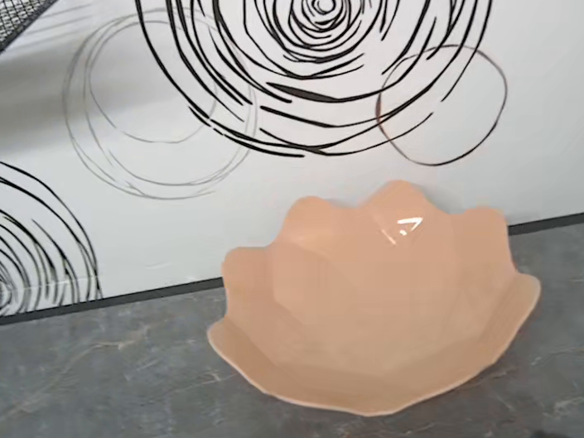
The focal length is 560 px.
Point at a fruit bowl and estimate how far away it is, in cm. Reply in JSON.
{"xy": [385, 299], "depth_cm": 49.9}
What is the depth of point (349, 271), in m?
0.528
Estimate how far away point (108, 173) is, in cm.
60.3
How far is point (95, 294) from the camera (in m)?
0.660
